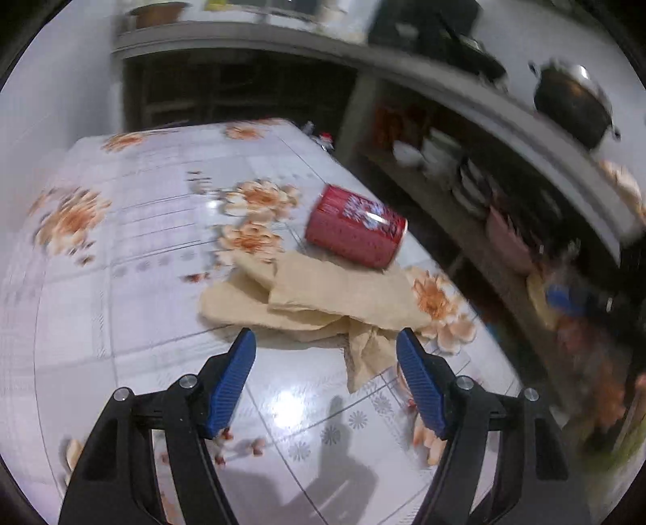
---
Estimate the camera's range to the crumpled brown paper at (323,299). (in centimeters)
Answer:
roughly 18 centimeters
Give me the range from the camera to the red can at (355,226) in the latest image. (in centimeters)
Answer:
roughly 22 centimeters
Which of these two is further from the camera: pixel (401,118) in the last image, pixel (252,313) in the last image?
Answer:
pixel (401,118) in the last image
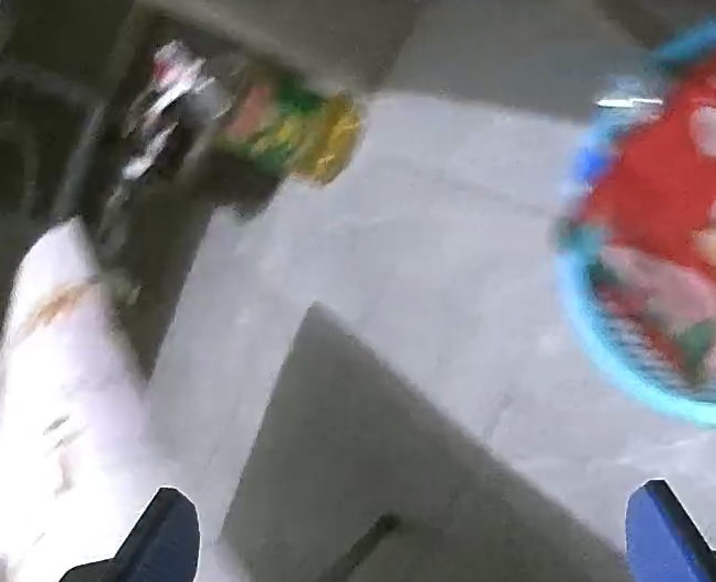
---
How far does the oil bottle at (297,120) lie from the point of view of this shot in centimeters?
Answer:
roughly 105 centimeters
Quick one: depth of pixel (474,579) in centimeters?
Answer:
roughly 66 centimeters
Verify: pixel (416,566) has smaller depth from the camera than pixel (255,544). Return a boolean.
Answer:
true
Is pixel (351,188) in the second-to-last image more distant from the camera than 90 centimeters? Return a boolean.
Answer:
false
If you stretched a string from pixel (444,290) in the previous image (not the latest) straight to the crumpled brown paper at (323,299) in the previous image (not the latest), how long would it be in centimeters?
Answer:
roughly 16 centimeters
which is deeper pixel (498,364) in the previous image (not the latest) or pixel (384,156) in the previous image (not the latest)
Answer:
pixel (384,156) in the previous image (not the latest)
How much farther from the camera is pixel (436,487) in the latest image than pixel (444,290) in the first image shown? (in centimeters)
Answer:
48 centimeters
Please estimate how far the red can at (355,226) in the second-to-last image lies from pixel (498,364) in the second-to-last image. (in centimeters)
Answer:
roughly 22 centimeters
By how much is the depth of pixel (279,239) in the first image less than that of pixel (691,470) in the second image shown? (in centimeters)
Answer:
24 centimeters
